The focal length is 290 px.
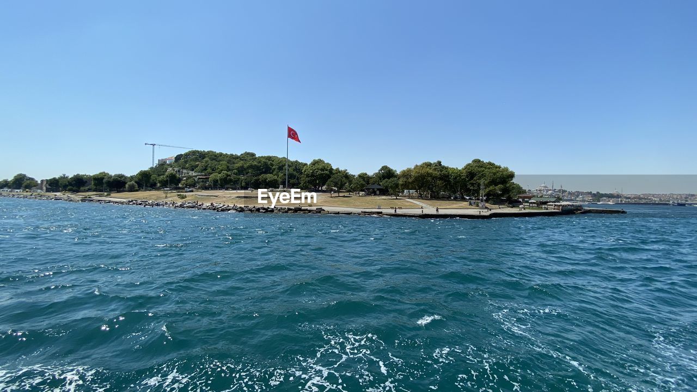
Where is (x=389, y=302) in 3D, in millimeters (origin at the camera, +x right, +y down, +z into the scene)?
(1512, 3987, 10781)

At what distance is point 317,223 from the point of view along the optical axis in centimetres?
3628

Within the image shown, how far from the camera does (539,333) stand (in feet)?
28.5

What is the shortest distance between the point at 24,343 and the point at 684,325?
19.7 m

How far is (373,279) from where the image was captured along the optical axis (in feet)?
44.9

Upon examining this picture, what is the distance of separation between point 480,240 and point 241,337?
919 inches

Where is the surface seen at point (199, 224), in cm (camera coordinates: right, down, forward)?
(-1745, 334, 3378)

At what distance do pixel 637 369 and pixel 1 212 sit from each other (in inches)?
2936

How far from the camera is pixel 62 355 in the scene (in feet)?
23.2

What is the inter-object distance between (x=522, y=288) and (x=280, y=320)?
1063 centimetres

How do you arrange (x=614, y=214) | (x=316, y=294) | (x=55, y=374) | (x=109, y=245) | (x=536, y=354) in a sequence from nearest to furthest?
1. (x=55, y=374)
2. (x=536, y=354)
3. (x=316, y=294)
4. (x=109, y=245)
5. (x=614, y=214)

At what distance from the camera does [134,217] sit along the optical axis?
41250mm

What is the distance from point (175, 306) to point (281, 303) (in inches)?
141

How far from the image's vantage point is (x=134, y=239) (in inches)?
926

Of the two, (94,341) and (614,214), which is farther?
(614,214)

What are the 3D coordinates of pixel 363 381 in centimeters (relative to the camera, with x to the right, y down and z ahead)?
(33, 412, 643)

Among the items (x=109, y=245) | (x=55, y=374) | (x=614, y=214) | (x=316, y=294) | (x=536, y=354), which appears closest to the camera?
(x=55, y=374)

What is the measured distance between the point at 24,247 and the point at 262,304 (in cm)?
2125

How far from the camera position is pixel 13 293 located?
11.0 meters

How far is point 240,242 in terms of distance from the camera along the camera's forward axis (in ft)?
75.0

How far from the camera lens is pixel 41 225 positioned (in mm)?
31766

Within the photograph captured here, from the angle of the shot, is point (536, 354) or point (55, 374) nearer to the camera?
point (55, 374)
